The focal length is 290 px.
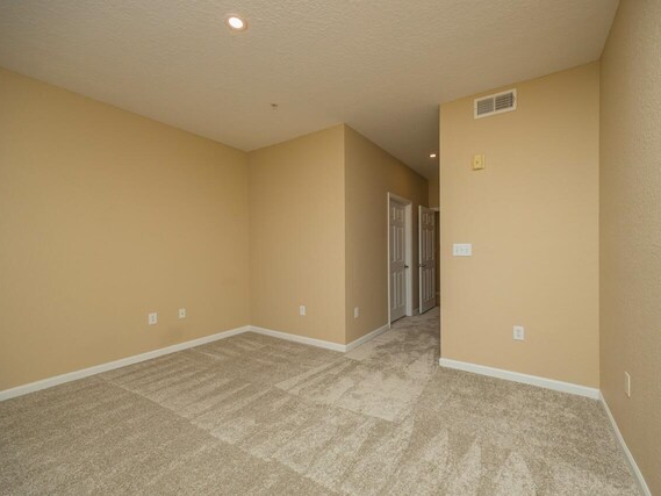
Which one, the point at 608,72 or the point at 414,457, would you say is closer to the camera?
the point at 414,457

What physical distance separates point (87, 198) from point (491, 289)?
13.0ft

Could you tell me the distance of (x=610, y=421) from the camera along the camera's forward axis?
70.6 inches

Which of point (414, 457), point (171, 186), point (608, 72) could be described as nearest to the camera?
point (414, 457)

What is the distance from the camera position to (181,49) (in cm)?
218

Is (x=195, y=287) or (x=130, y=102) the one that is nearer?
(x=130, y=102)

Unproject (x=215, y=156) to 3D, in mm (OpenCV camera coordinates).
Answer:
(-1560, -1256, 4011)

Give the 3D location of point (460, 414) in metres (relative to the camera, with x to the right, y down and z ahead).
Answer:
(0.94, 1.20, 2.00)

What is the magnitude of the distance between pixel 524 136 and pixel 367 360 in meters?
2.64

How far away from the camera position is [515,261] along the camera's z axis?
2457 millimetres

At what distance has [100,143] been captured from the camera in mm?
2975

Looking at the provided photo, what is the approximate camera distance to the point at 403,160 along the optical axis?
15.6 ft

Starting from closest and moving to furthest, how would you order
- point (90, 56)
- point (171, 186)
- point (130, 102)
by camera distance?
1. point (90, 56)
2. point (130, 102)
3. point (171, 186)

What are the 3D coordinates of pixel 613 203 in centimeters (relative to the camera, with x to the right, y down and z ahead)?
(185, -29, 176)

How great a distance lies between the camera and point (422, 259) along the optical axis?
5256 millimetres

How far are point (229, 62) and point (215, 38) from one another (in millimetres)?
254

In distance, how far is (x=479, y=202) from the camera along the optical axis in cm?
264

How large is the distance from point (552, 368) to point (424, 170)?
12.6 ft

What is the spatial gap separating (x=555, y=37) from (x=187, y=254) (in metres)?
4.12

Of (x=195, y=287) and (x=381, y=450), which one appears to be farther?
(x=195, y=287)

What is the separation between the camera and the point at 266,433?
6.12ft

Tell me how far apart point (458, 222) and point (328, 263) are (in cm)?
156

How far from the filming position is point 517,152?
2.45 meters
